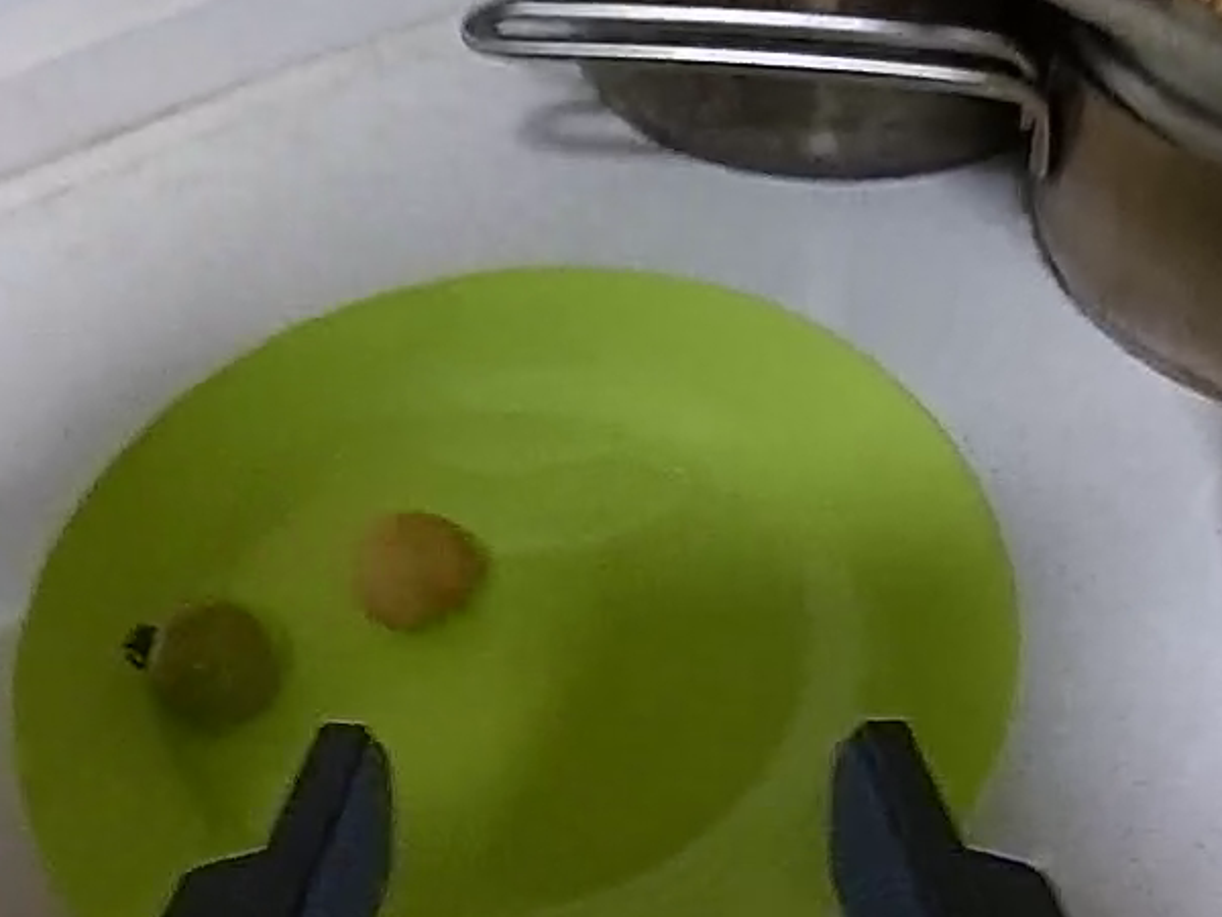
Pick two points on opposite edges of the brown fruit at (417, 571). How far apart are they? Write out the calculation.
Actual size ≈ 3.0 cm
Opposite edges: (355, 571), (487, 571)
Size in the image = 487 - 355 = 132 px
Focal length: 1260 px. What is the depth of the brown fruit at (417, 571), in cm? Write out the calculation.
Distance = focal length * actual size / size in the image = 1260 * 3.0 / 132 = 28.6 cm
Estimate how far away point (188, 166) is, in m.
0.441
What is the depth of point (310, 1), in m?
0.473
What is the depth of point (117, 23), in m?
0.441
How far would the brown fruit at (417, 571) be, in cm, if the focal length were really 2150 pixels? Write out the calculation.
Distance = focal length * actual size / size in the image = 2150 * 3.0 / 132 = 48.9 cm
